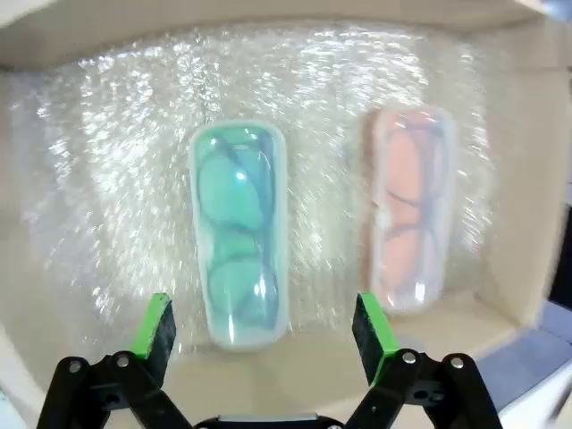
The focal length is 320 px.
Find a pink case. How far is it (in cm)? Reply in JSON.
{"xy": [413, 206], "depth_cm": 21.8}
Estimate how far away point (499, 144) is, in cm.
21.3
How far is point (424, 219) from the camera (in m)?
0.222
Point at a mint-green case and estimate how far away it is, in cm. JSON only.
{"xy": [239, 232], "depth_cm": 20.1}
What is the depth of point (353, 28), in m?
0.184
